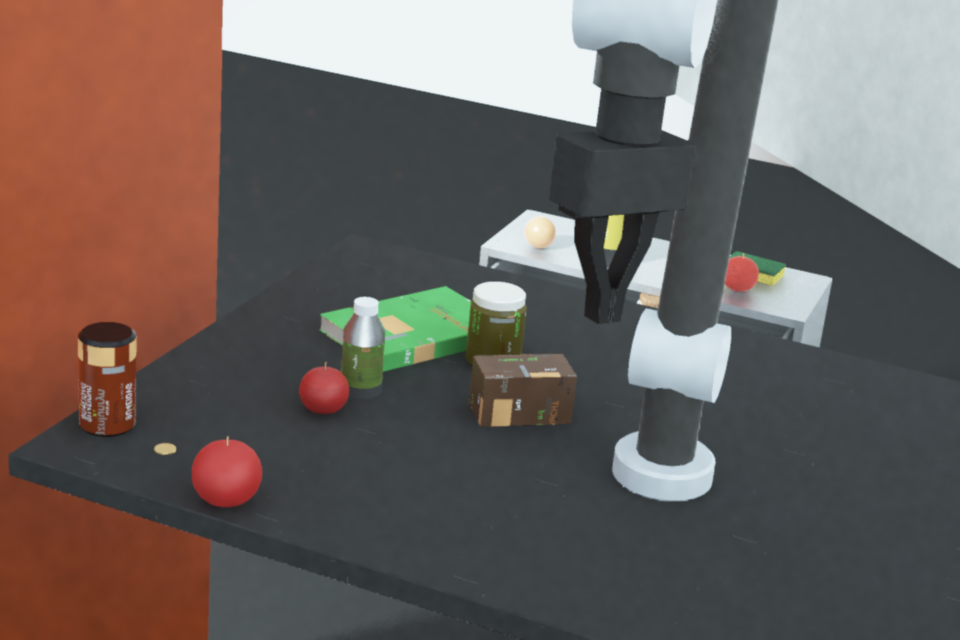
**The box @ (522,390) — depth?**
Maybe 6.6 ft.

**For this image, is the bottle @ (363,350) less than 13 ft away from the camera? Yes or no?**
Yes.

**Depth of the jar @ (496,320) from the viewer?**
I'd estimate 7.0 ft.

**Need the farther of the point at (388,610) and the point at (228,537) from the camera.**
the point at (388,610)

